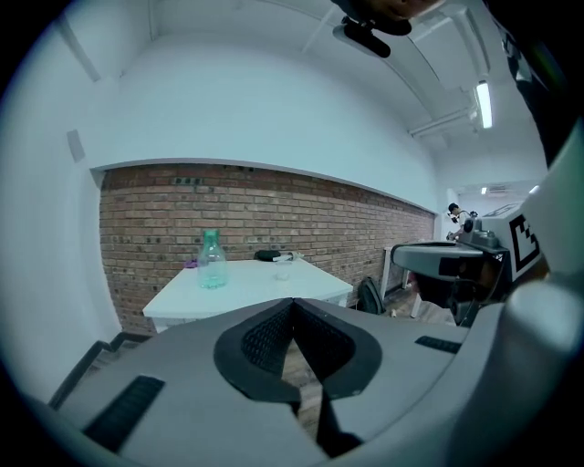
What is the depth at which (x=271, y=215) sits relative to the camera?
1.027 m

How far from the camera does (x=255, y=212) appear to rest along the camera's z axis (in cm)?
97.8

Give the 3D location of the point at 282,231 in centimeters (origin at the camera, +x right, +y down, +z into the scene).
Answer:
(-8.1, -0.9, 106.8)

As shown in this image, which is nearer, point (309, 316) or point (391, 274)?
point (309, 316)

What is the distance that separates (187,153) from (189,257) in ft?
2.217

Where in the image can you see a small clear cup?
(282, 270)

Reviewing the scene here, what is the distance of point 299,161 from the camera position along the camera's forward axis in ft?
3.089

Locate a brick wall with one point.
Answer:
[155,219]

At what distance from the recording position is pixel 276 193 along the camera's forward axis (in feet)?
3.392

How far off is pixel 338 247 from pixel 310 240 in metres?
0.324

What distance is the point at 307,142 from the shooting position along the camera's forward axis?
3.147 ft

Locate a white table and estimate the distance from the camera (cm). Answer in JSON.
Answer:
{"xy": [243, 294], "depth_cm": 49.2}

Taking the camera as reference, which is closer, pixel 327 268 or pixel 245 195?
pixel 245 195

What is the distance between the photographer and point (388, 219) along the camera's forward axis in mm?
1636

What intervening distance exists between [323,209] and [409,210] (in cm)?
183.1

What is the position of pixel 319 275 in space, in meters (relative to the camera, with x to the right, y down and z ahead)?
(0.142, 0.230, 0.702)

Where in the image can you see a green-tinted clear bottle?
(212, 260)

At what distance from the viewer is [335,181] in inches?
45.26

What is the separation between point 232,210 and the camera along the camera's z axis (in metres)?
0.914

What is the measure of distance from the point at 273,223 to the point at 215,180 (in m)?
0.518

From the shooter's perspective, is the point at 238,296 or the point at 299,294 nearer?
the point at 238,296
